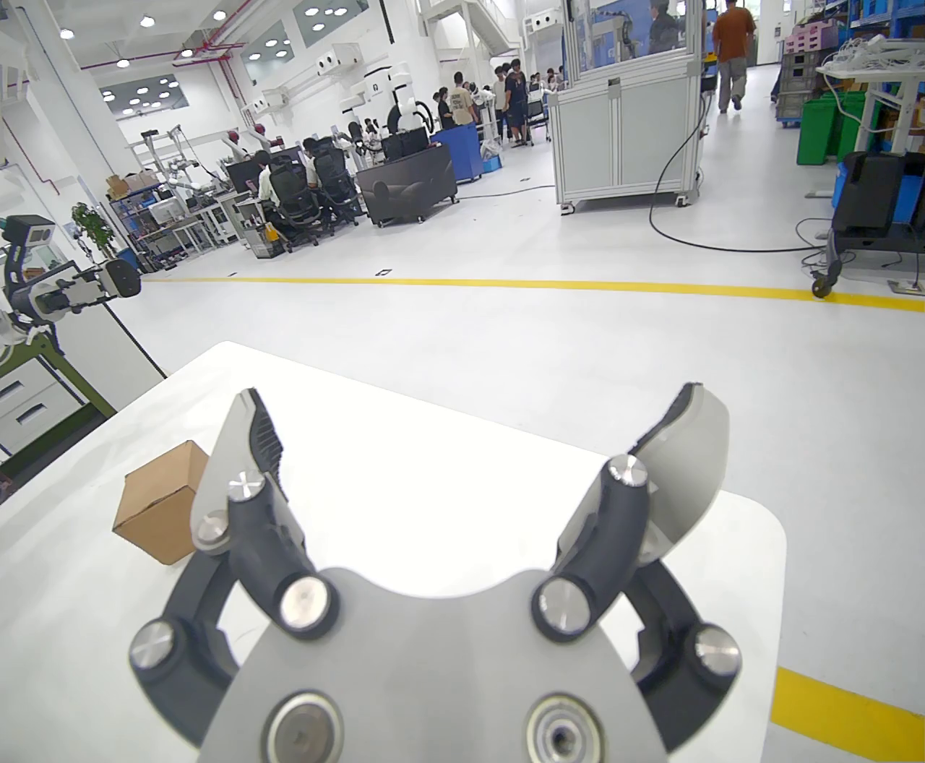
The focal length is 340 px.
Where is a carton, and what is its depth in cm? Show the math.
Position in the image: (162, 510)
Edge pixels: (150, 555), (168, 451)
Size in the image = sqrt((168 - 150)^2 + (555 - 451)^2) = 106 px
Actual size: about 10.8 cm
Depth = focal length * actual size / size in the image = 340 * 10.8 / 106 = 34.6 cm
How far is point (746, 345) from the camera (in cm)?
121.3
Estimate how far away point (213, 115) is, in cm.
575.5
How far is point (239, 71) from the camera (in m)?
5.752
